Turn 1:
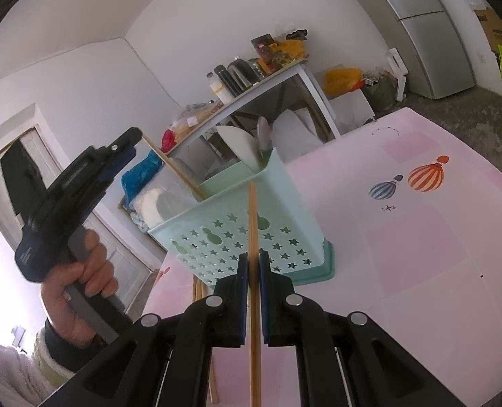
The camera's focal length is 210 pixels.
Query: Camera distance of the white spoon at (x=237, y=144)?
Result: Approximately 16.1 centimetres
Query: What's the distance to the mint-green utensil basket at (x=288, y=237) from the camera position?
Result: Approximately 18.4 centimetres
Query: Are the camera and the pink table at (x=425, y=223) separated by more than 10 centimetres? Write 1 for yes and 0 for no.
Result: 1
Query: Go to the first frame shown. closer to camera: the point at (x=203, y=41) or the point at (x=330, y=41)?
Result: The point at (x=330, y=41)
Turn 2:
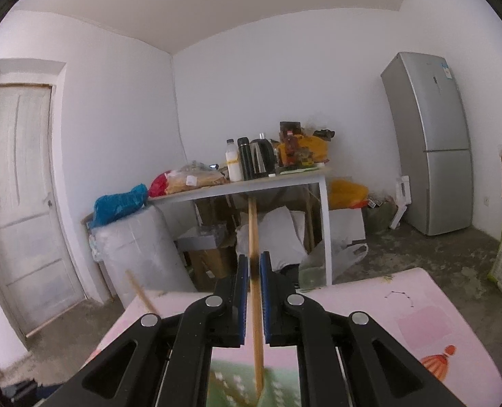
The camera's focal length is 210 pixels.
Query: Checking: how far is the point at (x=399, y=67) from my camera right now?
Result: Approximately 118.6 centimetres
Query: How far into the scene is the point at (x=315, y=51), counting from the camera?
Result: Approximately 178.9 centimetres
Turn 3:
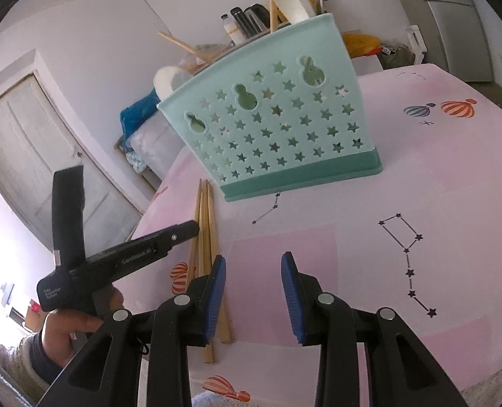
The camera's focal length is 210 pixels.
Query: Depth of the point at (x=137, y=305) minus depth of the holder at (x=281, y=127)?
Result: Approximately 3.2 centimetres
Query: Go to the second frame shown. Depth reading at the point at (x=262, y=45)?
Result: Approximately 195.3 centimetres
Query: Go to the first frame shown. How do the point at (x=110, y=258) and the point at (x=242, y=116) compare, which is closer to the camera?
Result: The point at (x=110, y=258)
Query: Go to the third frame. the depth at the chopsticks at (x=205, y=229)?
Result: Approximately 23.0 centimetres
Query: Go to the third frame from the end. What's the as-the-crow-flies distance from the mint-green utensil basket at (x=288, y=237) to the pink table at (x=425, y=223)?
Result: Approximately 15.7 centimetres
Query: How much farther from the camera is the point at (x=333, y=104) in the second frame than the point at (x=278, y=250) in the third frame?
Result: 169.7 centimetres
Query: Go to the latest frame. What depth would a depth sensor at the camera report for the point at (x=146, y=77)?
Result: Approximately 158.5 centimetres
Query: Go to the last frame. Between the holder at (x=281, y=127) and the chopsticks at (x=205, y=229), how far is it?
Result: Approximately 13.6 centimetres
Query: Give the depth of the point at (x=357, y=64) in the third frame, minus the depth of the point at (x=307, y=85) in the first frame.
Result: 40.0 centimetres
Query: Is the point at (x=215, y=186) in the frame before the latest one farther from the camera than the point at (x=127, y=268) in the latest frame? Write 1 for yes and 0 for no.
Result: 1
